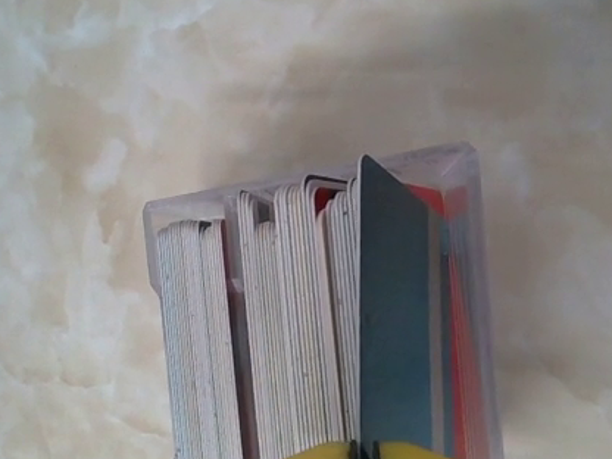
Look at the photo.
Input: For my depth test, please say which of the dark card near column 396, row 319 and point column 520, row 264 is the farther object.
a: the dark card near column 396, row 319
b: point column 520, row 264
Output: b
Input: What distance is there between the dark card near column 396, row 319 and point column 372, row 393?
Output: 1.7 centimetres
Input: From this vantage point, how far off is point column 369, row 22?
a: 12.3 centimetres
b: 18.7 centimetres
Output: b
Input: Please report the distance between the lens and point column 584, row 171.
a: 26.1 centimetres
b: 15.7 centimetres
Output: b
Input: Less than 4 centimetres from the camera: is that where point column 372, row 393 is?
a: No
b: Yes
Output: a
Input: Depth-wise, which is further back, point column 190, row 136 or point column 553, row 312?
a: point column 190, row 136
b: point column 553, row 312
Output: a
Input: Range to point column 533, row 165?
a: 9.3 centimetres
b: 16.4 centimetres
Output: b
